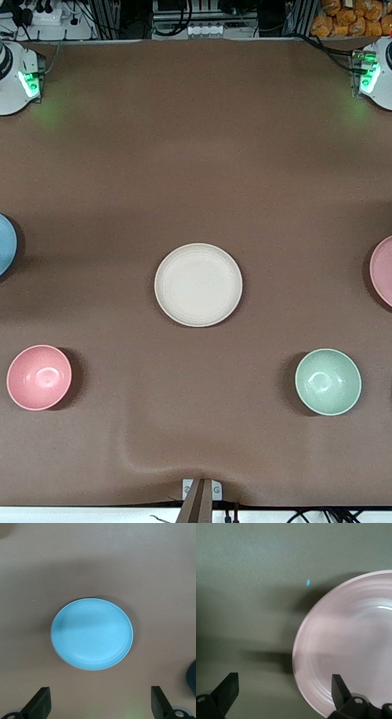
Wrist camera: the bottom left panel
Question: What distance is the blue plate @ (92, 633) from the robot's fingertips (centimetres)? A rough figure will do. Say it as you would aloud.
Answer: Twenty-eight centimetres

